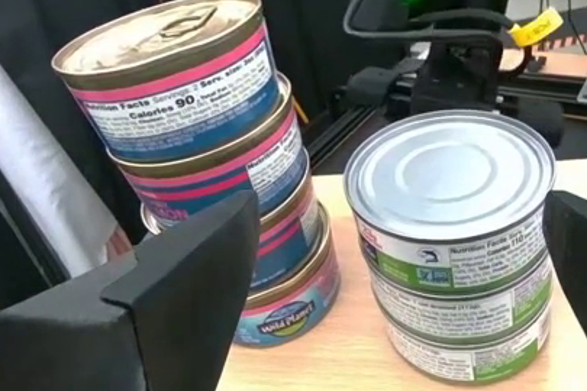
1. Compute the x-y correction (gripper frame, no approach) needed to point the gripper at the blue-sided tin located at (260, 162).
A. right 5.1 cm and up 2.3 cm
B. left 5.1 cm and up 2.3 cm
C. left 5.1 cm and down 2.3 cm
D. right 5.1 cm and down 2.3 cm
C.
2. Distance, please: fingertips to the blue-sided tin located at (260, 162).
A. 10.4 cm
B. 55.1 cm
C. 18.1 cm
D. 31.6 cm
A.
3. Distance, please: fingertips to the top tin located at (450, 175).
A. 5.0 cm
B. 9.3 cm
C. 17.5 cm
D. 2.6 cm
B.
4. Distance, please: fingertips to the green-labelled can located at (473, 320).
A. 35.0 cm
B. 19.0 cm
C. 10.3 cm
C.
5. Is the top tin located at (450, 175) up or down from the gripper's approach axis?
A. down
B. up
A.
